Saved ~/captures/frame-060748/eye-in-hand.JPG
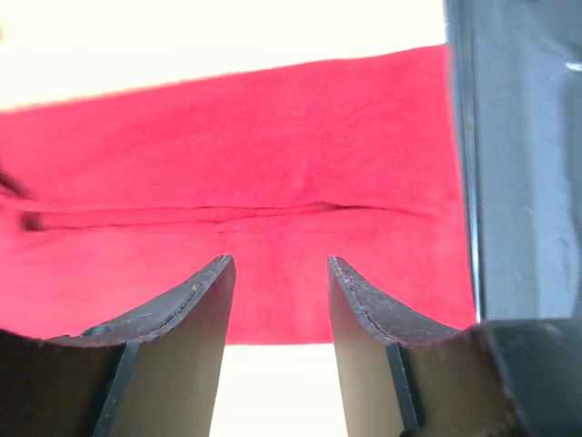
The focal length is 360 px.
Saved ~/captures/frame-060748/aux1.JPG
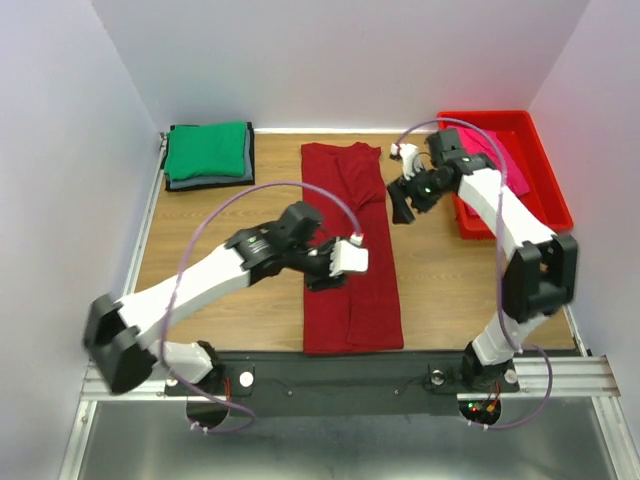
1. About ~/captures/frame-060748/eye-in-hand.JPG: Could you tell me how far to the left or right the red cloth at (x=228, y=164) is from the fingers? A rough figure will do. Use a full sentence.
The arm's lateral step to align the jaws with the red cloth at (x=228, y=164) is 0.05 m left.
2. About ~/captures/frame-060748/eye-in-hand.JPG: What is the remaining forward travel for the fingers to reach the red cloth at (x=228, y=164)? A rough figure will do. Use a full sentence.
The axial distance from the jaws to the red cloth at (x=228, y=164) is 0.15 m.
